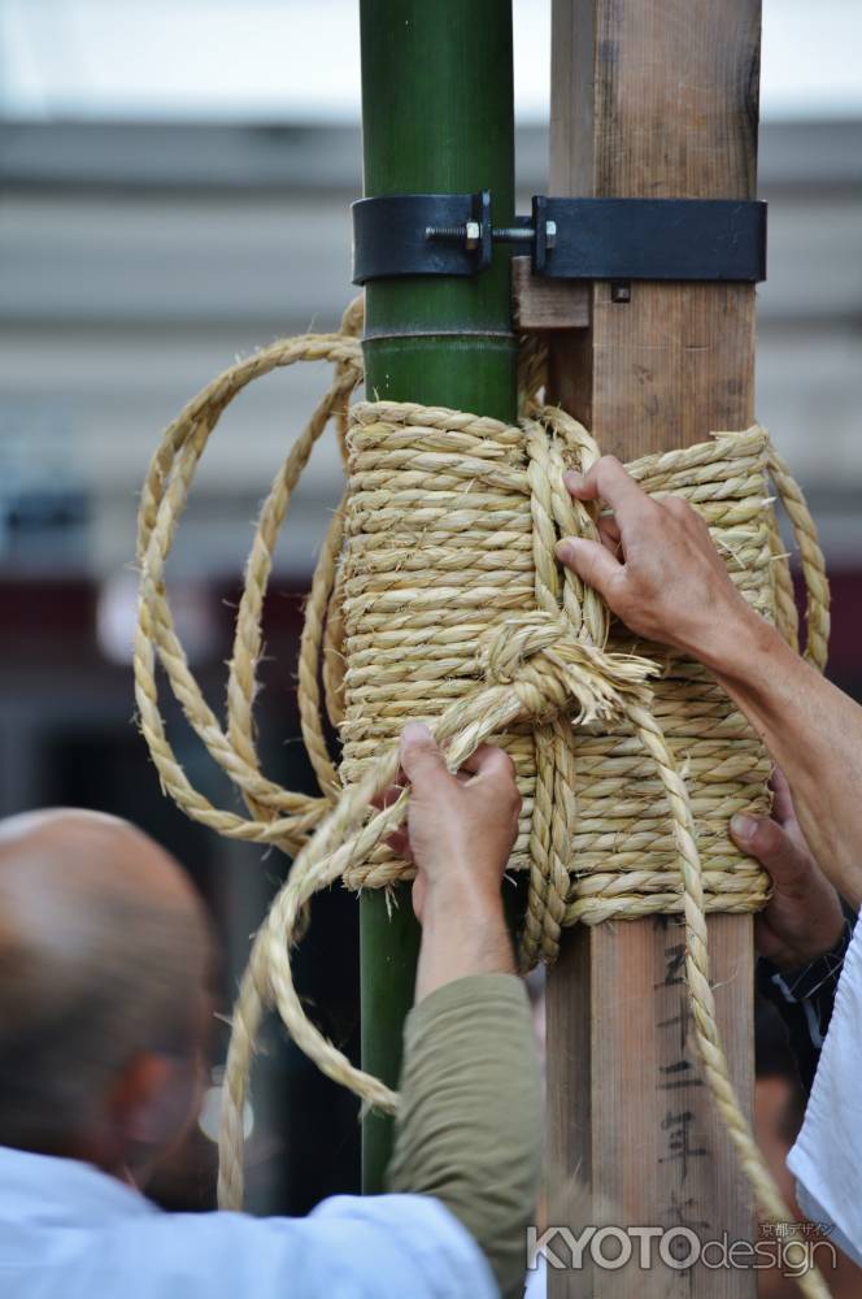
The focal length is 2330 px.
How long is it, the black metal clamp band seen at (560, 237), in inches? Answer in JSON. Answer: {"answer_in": 12.6}
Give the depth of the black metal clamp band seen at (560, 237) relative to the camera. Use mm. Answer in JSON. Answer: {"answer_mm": 1818}
